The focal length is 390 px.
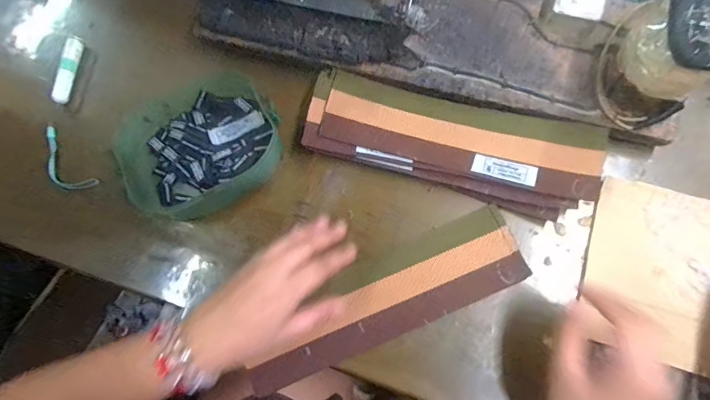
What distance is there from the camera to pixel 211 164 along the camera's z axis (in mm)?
417

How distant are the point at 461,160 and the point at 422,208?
0.062 m

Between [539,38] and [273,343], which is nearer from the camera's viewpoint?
[273,343]

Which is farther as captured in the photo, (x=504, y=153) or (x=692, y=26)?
(x=504, y=153)

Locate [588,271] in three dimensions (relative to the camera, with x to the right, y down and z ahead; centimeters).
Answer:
(22.0, 6.7, 37.0)

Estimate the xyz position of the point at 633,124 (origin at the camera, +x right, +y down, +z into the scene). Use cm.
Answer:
(26.6, -7.3, 37.7)

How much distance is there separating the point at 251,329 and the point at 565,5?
0.429 m

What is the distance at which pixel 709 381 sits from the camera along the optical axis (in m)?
0.338

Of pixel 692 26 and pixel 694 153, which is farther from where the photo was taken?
pixel 694 153

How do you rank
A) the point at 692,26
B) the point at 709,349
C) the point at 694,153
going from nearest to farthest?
the point at 692,26
the point at 709,349
the point at 694,153

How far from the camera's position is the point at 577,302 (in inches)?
11.64

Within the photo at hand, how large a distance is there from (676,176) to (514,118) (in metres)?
0.172

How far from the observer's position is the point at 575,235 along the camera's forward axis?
1.252ft

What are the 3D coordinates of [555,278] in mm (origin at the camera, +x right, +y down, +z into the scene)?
(187, 74, 367)

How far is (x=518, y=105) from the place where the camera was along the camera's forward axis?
15.60 inches

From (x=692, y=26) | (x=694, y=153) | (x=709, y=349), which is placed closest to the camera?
(x=692, y=26)

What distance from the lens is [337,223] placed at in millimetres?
373

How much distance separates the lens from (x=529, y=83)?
40.2 centimetres

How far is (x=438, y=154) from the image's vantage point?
0.398m

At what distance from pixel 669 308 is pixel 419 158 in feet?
0.863

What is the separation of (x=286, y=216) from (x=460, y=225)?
0.598 ft

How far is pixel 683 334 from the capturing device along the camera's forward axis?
0.344m

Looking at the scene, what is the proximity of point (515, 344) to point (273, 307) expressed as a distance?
0.715ft
